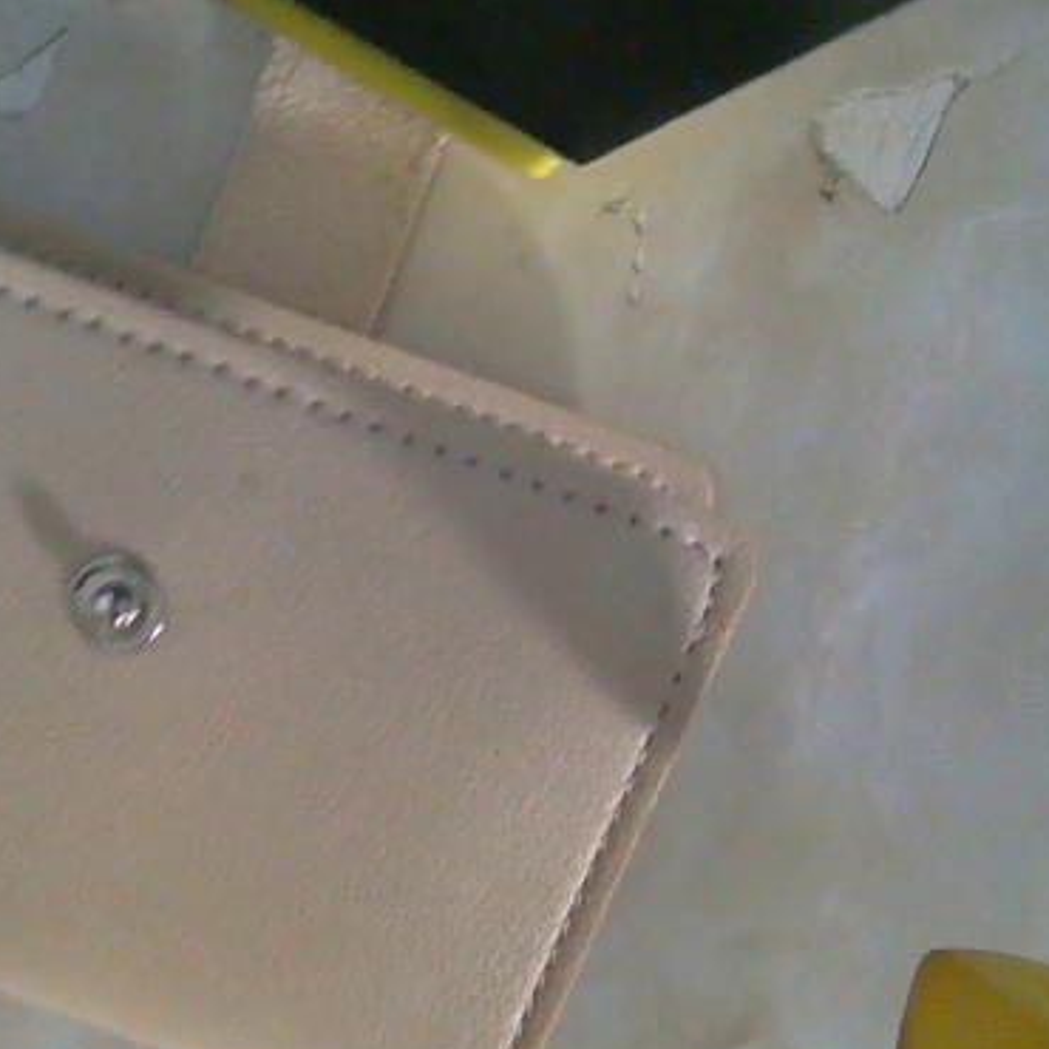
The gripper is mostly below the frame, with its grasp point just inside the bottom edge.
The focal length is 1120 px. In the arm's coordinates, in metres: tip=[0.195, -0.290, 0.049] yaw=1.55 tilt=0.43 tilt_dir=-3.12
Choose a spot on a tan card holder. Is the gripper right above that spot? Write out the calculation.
Tan card holder: pixel (143, 650)
Spot straight below the gripper: (378, 948)
Error right in the picture ≈ -0.022 m
Error up in the picture ≈ 0.030 m
Picture right, in the arm's axes = (cos(yaw), sin(yaw)) = (cos(1.55), sin(1.55)) = (0.021, 1.000)
Picture up, in the arm's axes = (-sin(yaw), cos(yaw)) = (-1.000, 0.021)
Move = error right × picture right + error up × picture up = -0.022 × (0.021, 1.000) + 0.030 × (-1.000, 0.021) = (-0.030, -0.021) m
Target = tip + move = (0.195, -0.290) + (-0.030, -0.021) = (0.165, -0.311) m
Length of the move = √((-0.030)² + (-0.021)²) = 0.037 m
Lined up (within 0.02 m)? 0.037 ≥ 0.02, so no
